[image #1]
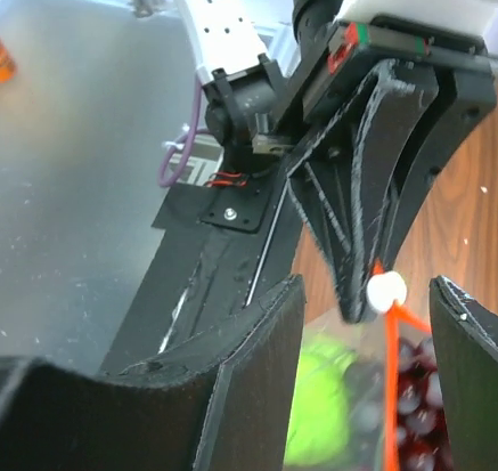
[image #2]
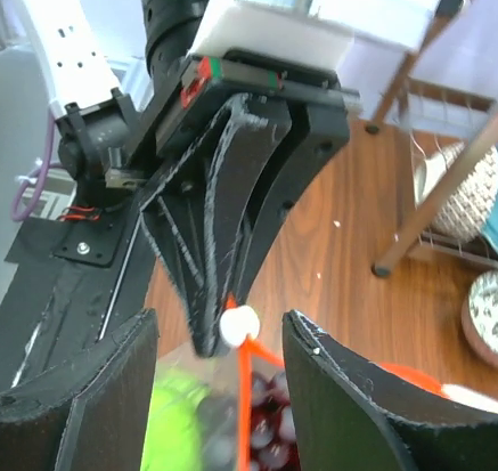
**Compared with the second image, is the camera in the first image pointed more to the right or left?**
left

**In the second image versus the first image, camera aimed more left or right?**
right

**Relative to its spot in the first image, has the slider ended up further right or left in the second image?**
left

